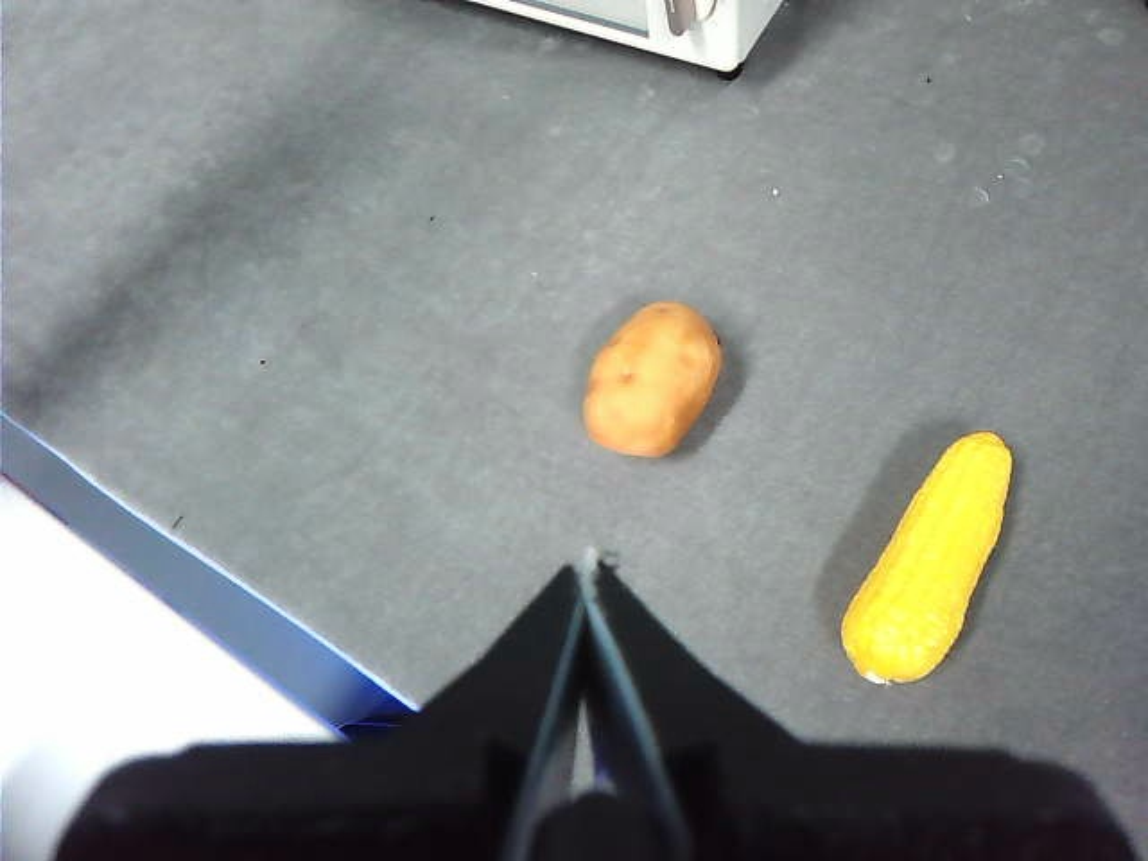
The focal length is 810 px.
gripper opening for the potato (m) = 0.063
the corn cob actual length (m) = 0.133
